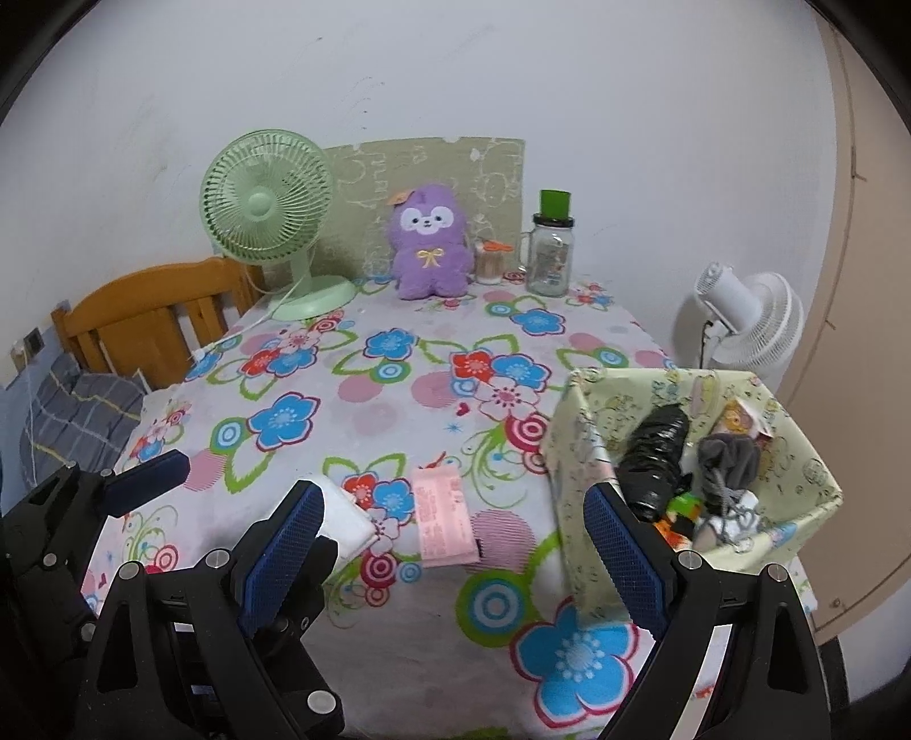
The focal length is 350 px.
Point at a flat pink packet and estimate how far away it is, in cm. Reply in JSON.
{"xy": [444, 521], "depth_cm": 24.3}
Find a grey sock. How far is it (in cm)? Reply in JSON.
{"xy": [729, 456], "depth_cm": 19.1}
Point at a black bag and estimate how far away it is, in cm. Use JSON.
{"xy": [655, 456], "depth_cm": 19.9}
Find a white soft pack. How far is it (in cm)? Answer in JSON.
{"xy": [342, 521], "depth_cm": 23.0}
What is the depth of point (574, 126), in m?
0.513
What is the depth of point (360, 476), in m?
0.291
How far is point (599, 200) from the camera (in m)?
0.607
